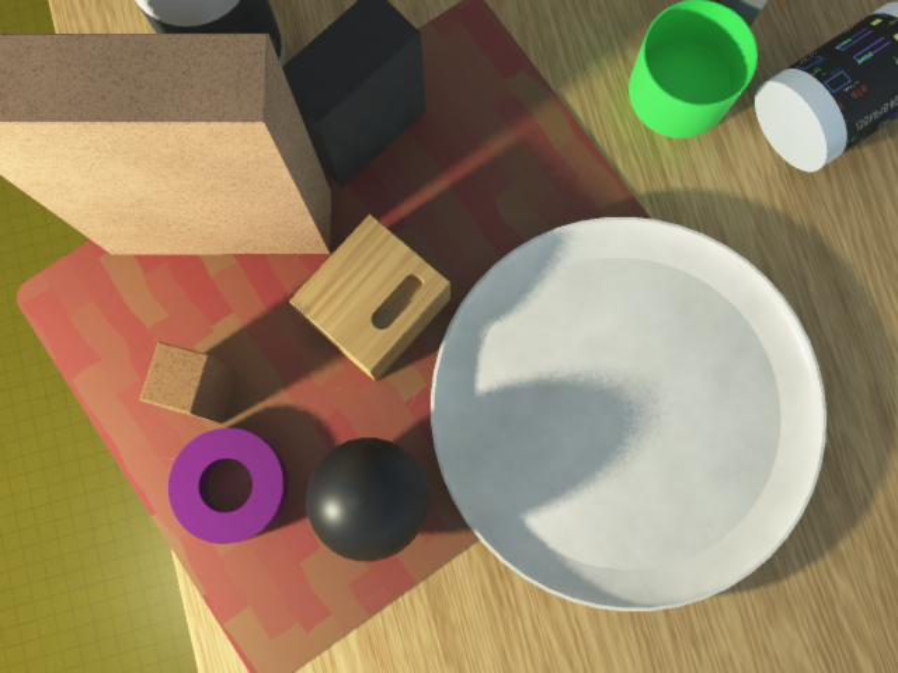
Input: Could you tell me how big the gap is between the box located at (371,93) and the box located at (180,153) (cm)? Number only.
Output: 0.7
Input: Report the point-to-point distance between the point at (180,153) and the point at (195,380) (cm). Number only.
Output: 14.0
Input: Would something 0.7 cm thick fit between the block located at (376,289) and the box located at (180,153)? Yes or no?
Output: Yes.
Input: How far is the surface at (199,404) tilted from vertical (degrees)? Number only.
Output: 1
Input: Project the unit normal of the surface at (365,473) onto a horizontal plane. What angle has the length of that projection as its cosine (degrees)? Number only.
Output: 66
